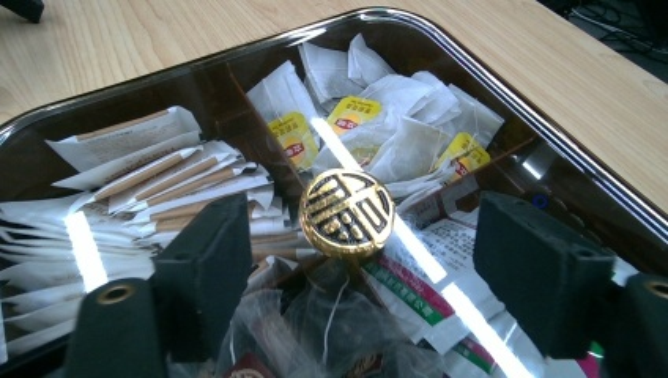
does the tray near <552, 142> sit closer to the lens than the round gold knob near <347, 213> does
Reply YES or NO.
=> NO
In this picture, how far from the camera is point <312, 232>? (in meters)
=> 0.111 meters
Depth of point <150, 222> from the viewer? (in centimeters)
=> 15.4 centimeters
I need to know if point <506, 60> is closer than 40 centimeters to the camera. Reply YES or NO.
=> YES
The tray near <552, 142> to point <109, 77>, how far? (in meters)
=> 0.301 meters
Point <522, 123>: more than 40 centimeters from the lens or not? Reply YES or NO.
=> NO
